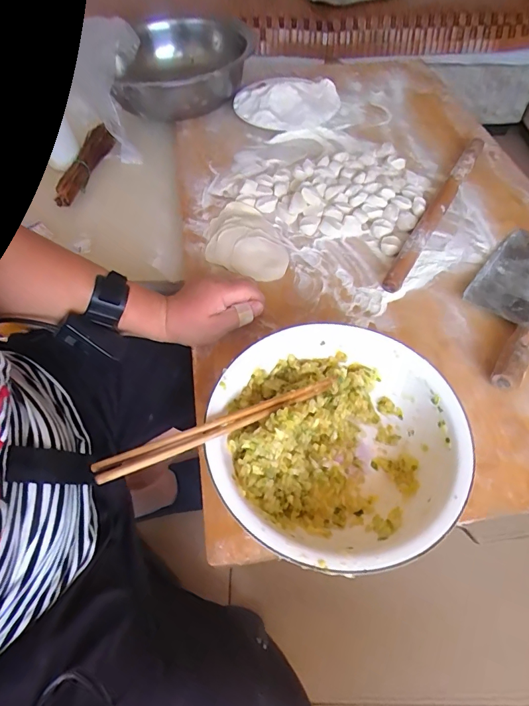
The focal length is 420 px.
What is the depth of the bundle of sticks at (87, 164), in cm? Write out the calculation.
Edge pixels: (107, 130), (56, 204)
Real span ≈ 16.2 cm
Span in pixels = √((107 − 56)² + (204 − 130)²) = 90 px
Depth = focal length × real span / span in pixels = 420 × 16.2 / 90 = 75.6 cm
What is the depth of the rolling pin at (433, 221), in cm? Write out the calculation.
Edge pixels: (479, 138), (387, 291)
Real span ≈ 26.9 cm
Span in pixels = √((479 − 387)² + (291 − 138)²) = 179 px
Depth = focal length × real span / span in pixels = 420 × 26.9 / 179 = 63.1 cm
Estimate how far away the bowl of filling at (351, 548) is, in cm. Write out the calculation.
Edge pixels: (200, 454), (475, 452)
Real span ≈ 25.8 cm
Span in pixels = √((475 − 200)² + (454 − 452)²) = 275 px
Depth = focal length × real span / span in pixels = 420 × 25.8 / 275 = 39.4 cm
